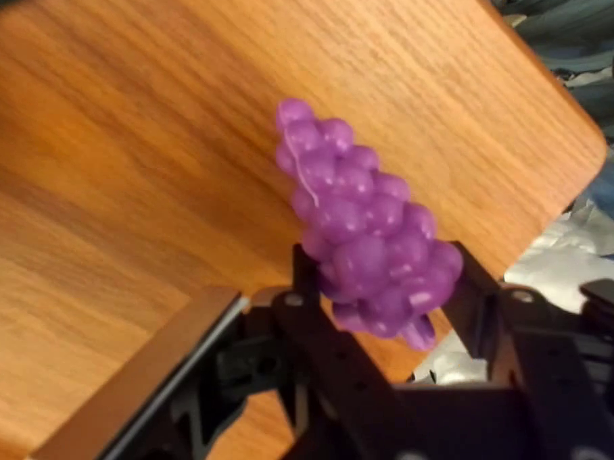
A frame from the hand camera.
> Quick check: the grapefruit toy at (365, 230) wider than 2 centimetres? Reply YES or NO.
YES.
> The grapefruit toy at (365, 230) length?
7.8 centimetres.
> What depth does the camera see the grapefruit toy at (365, 230) at?
14.4 centimetres.
